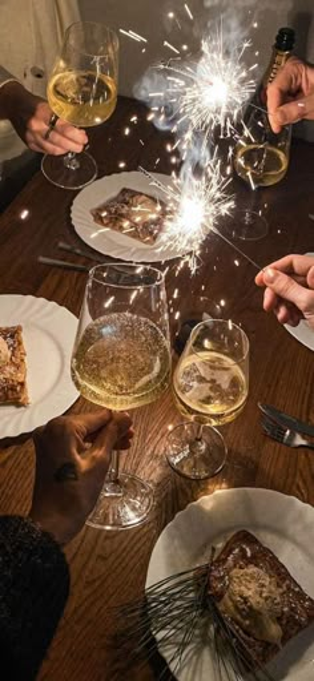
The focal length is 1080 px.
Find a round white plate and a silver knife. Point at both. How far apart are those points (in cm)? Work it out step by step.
Round white plate: pixel (113, 237), depth ≈ 163.5 cm
Silver knife: pixel (63, 264), depth ≈ 157.8 cm
Gap in the image plane ≈ 8.4 cm
Depth gap = 163.5 − 157.8 = 5.7 cm
Straight-line distance = √(gap in the image plane² + depth gap²) = √(8.4² + 5.7²) = 10.2 cm
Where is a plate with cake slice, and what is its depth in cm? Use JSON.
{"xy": [125, 217], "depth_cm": 165.8}
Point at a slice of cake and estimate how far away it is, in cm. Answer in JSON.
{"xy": [132, 216], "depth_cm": 166.2}
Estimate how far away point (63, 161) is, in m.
1.785
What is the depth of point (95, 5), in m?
1.977
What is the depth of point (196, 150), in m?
1.855
